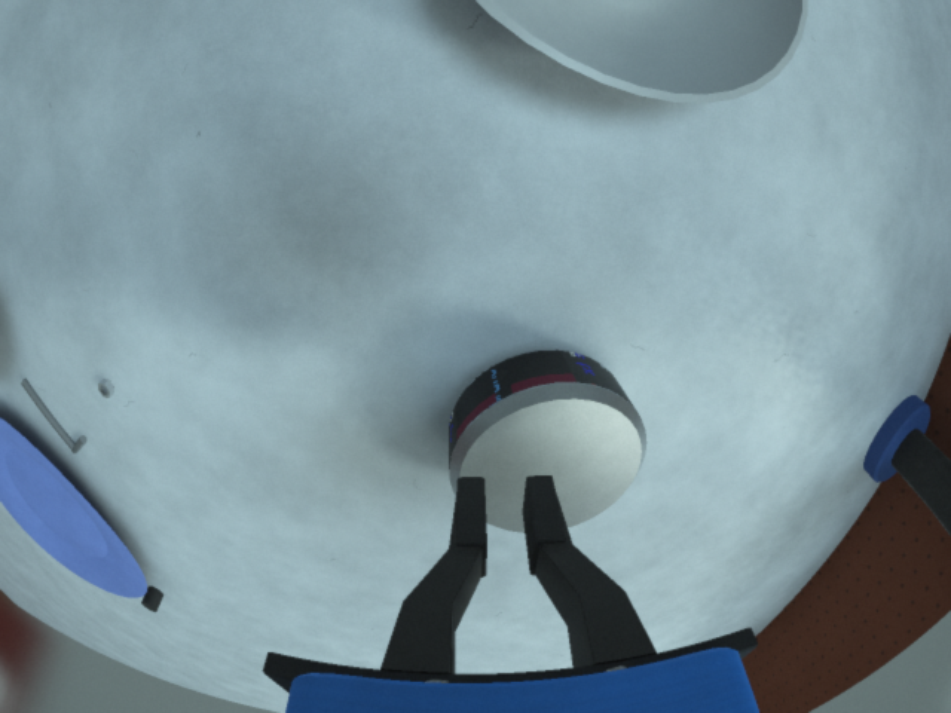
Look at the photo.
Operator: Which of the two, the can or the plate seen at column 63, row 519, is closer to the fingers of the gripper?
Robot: The can.
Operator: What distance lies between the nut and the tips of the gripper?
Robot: 22.0 centimetres.
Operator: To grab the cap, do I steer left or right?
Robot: Left.
